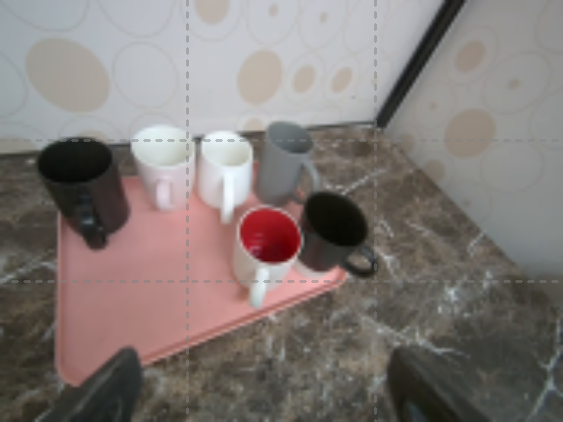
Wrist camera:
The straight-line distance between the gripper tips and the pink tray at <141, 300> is 26.9 cm.
